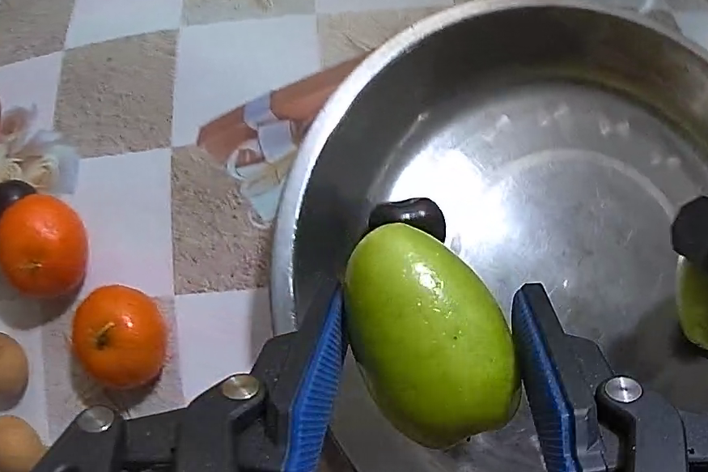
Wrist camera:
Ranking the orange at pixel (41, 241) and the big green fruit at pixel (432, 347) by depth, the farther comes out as the orange.
